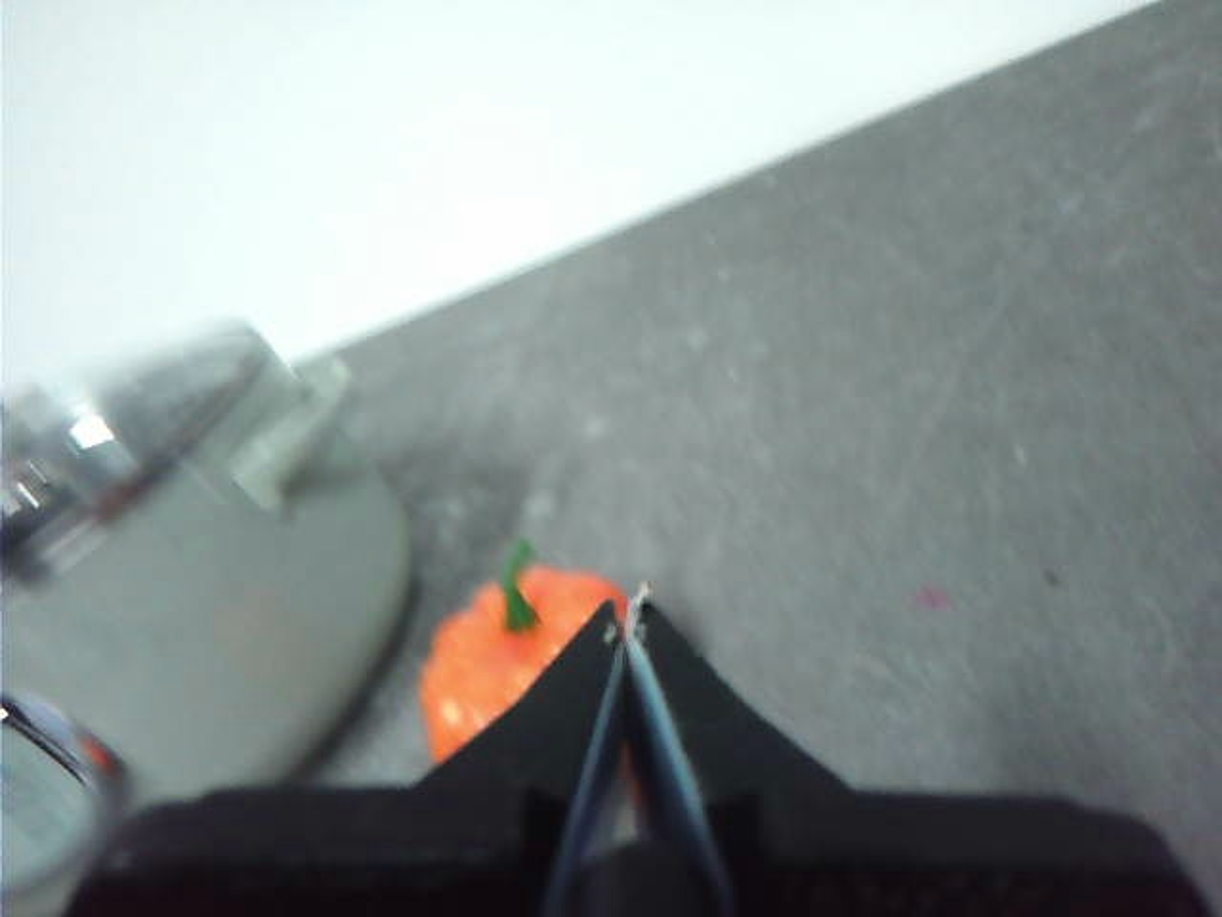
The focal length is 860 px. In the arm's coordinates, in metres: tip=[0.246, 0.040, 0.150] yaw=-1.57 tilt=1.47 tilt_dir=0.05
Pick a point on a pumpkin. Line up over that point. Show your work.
Pumpkin: at (501, 660)
Going straight down, the gripper lands: below the picture
Gap right in the picture ~ -0.076 m
Gap up in the picture ~ 0.109 m
Picture right, in the arm's axes = (cos(yaw), sin(yaw)) = (cos(-1.57), sin(-1.57)) = (0.001, -1.000)
Picture up, in the arm's axes = (-sin(yaw), cos(yaw)) = (1.000, 0.001)
Move = gap right * picture right + gap up * picture up = -0.076 * (0.001, -1.000) + 0.109 * (1.000, 0.001) = (0.109, 0.076) m
Target = tip + move = (0.246, 0.040) + (0.109, 0.076) = (0.355, 0.116) m
Distance to move = sqrt(0.109**2 + 0.076**2) = 0.133 m
Lined up to begin with (within 0.02 m)? 0.133 >= 0.02, so no
